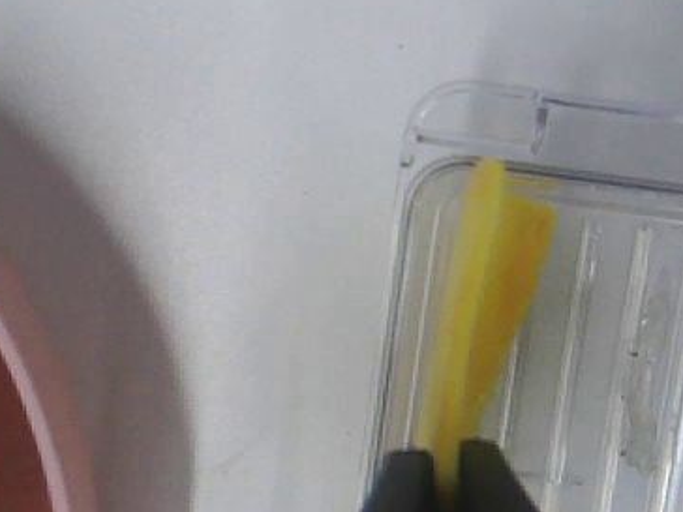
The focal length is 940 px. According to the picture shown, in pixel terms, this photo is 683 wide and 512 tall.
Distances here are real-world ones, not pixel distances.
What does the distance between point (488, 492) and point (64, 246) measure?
0.435 ft

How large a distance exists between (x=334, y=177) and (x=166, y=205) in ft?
0.120

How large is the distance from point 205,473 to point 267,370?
0.089ft

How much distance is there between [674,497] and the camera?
0.204 metres

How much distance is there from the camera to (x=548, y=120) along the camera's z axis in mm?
192

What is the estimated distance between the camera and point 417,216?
199 millimetres

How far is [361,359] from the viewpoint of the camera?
0.668ft

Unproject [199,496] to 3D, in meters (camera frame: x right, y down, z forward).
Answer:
(-0.031, 0.053, 0.211)

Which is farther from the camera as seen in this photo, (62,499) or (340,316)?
(340,316)

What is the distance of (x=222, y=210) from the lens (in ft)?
0.668

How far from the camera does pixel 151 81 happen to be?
202 mm

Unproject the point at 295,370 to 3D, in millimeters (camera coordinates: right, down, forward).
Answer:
(-10, 25, 206)

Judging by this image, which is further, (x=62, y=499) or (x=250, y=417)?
(x=250, y=417)

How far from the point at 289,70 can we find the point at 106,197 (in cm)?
4.7

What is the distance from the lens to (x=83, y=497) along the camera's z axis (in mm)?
188

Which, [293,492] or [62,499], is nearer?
[62,499]

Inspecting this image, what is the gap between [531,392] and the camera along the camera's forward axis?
0.668ft

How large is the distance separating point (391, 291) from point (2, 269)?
0.078 meters

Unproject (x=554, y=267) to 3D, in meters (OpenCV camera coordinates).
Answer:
(0.046, 0.002, 0.198)

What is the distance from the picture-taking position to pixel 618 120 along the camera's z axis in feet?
0.627
